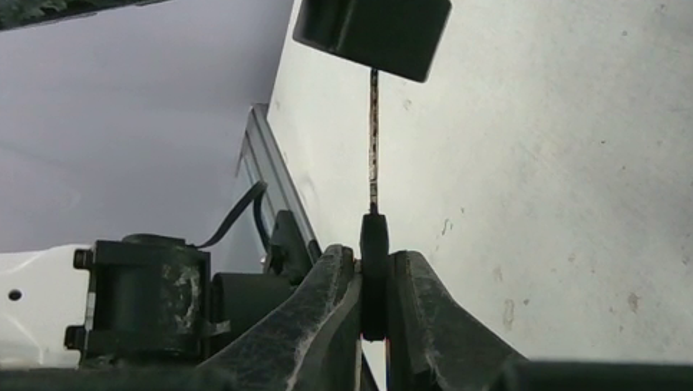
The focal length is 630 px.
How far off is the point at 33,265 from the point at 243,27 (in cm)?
34.6

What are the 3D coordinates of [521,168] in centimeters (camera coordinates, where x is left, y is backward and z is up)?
(-7.0, -24.4, 1.1)

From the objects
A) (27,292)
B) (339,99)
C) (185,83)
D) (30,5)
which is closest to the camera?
(30,5)

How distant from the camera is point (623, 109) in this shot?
0.644 feet

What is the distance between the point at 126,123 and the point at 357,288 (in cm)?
58.7

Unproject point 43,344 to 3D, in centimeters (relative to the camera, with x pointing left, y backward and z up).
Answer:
(16.7, -35.7, -8.3)

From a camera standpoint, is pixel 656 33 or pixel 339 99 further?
pixel 339 99

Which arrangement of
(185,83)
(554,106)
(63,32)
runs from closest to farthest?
(554,106), (63,32), (185,83)

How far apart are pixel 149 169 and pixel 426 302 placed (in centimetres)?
62.9

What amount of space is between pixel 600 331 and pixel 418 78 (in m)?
0.123

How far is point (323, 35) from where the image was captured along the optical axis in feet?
0.384

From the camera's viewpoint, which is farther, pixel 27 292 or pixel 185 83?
pixel 185 83

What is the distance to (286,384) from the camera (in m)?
0.070

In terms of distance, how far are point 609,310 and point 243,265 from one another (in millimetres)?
481

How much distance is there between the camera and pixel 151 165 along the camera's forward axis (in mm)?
688

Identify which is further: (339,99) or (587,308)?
(339,99)

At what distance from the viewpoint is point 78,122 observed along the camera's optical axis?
642 millimetres

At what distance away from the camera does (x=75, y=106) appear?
0.632m

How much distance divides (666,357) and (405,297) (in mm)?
108

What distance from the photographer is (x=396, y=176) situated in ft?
1.144

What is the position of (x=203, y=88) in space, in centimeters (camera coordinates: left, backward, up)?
(14.8, -65.6, 11.2)

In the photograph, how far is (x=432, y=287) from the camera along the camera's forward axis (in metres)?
0.113

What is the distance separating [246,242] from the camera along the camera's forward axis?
63.6 cm
